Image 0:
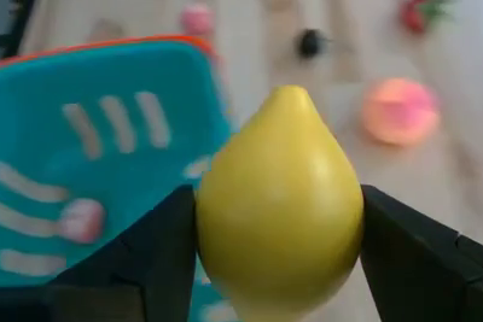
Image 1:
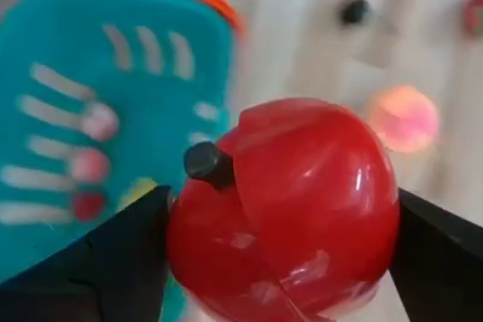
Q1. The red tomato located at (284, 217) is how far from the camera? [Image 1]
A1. ~8.0 centimeters.

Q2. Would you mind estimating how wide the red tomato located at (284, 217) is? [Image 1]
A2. ~5.5 centimeters.

